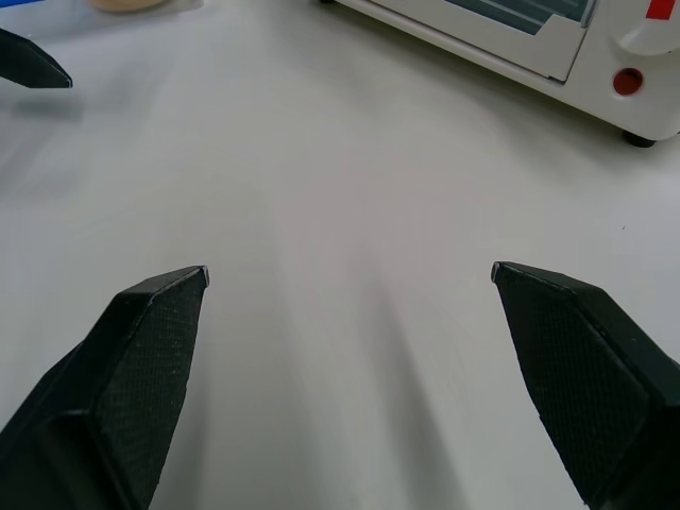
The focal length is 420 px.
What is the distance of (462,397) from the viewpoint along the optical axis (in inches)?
5.53

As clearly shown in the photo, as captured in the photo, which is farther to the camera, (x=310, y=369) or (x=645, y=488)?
(x=310, y=369)

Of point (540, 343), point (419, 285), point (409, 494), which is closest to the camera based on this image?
point (540, 343)

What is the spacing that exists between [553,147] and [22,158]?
302mm

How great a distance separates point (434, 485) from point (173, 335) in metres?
0.09

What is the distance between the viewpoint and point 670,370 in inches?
2.32

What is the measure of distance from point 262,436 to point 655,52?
0.697ft

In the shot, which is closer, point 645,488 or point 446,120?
point 645,488

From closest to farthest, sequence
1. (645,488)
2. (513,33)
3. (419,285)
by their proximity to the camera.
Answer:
(645,488) < (419,285) < (513,33)

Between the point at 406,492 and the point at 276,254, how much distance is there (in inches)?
4.18

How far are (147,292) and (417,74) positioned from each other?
251 millimetres

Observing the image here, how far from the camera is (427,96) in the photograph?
0.26m

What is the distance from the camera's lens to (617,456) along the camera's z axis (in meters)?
0.06

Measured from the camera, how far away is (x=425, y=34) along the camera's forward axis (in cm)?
26.5

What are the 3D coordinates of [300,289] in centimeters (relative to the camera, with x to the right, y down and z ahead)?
(-1.4, 1.5, 17.5)

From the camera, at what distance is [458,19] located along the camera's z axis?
0.801 ft

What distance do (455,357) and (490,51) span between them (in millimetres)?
178

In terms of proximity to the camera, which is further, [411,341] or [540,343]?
[411,341]

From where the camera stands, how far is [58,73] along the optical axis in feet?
0.80

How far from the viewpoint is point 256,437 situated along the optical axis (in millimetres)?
137

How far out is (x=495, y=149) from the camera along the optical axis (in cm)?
22.4

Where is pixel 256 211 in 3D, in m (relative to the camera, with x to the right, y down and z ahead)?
(-0.037, -0.020, 0.206)

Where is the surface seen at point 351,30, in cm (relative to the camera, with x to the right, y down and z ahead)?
(1.4, -17.0, 32.0)
